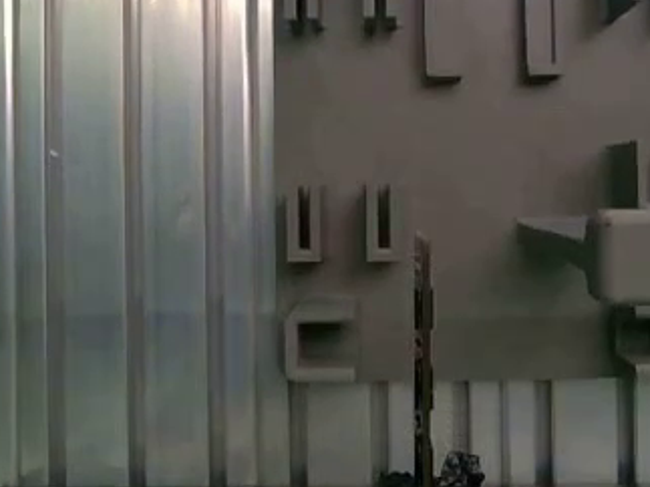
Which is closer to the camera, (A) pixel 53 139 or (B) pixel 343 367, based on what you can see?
(B) pixel 343 367

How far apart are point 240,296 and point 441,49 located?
152 millimetres

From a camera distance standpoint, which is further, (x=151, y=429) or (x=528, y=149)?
(x=151, y=429)

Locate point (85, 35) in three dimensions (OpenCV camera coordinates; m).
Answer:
(-0.117, -0.102, 0.390)

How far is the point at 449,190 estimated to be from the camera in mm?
374

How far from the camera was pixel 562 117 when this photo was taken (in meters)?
0.37

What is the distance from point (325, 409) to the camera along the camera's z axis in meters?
0.39

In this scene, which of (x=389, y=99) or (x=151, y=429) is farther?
(x=151, y=429)

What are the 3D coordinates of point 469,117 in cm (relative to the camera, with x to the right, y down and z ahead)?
(6.9, -6.0, 37.1)

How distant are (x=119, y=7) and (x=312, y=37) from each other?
0.10 meters

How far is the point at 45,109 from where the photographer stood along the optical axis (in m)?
0.39

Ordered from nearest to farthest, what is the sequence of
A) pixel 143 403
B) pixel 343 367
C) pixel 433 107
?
pixel 343 367
pixel 433 107
pixel 143 403

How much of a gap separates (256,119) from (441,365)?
14.7cm

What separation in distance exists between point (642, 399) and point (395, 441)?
121 mm

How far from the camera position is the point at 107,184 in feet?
1.29

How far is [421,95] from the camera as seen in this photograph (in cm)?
37.2

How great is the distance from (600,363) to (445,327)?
7.6 cm

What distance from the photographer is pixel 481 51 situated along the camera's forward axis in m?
0.37

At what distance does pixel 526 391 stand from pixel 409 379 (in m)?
0.06

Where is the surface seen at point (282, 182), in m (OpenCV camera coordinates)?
(-0.020, -0.030, 0.380)

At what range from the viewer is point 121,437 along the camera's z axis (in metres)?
0.40

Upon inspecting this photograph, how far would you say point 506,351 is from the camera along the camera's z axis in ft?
1.24

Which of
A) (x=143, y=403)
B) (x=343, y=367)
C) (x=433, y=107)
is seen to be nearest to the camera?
(x=343, y=367)
